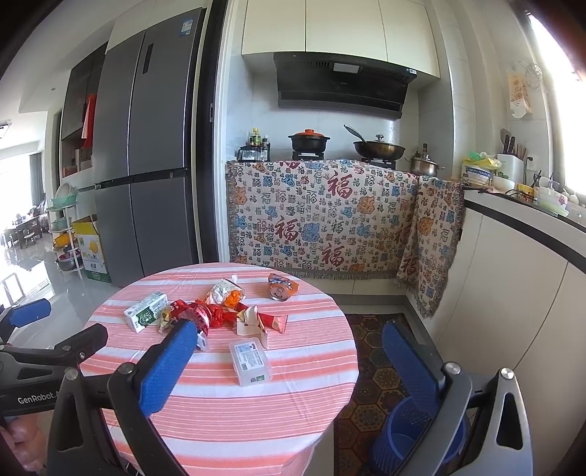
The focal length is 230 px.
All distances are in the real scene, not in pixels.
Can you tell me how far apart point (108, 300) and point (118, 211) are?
36.01 inches

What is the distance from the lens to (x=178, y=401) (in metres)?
0.276

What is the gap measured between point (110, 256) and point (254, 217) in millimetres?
1160

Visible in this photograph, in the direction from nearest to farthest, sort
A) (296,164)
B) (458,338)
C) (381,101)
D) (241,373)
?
1. (241,373)
2. (458,338)
3. (296,164)
4. (381,101)

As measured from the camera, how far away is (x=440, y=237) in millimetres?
806

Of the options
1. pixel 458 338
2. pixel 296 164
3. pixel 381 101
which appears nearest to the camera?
pixel 458 338

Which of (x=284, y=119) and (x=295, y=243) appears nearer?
(x=295, y=243)

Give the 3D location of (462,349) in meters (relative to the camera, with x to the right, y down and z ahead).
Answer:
(0.653, 0.370, 0.603)

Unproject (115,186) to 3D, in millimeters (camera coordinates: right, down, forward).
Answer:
(-1073, -403, 1034)

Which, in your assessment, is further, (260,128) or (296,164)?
(260,128)

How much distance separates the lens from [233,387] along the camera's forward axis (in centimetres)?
32.5

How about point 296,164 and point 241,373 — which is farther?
point 296,164

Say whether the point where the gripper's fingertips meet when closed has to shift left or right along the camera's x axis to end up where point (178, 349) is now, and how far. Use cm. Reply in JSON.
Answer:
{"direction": "left", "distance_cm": 5.3}

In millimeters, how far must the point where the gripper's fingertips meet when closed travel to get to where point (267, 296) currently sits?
480

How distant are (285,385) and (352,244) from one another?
0.875m

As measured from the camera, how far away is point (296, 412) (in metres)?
0.286

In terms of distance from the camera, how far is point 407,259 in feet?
3.391

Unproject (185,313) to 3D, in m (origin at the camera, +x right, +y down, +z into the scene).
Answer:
(-0.218, 0.130, 0.424)

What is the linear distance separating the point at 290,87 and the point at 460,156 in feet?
3.724

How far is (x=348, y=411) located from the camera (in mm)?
660

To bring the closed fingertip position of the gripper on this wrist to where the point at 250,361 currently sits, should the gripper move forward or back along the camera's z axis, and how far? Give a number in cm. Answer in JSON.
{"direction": "forward", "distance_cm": 21.9}

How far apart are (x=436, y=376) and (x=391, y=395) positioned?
910 mm

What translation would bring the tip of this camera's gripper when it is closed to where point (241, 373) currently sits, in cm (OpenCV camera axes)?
(-8.0, 16.3, 19.5)

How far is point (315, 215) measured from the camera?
41.83 inches

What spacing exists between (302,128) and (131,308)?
1504 millimetres

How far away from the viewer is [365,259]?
1132 mm

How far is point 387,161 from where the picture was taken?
3.786 ft
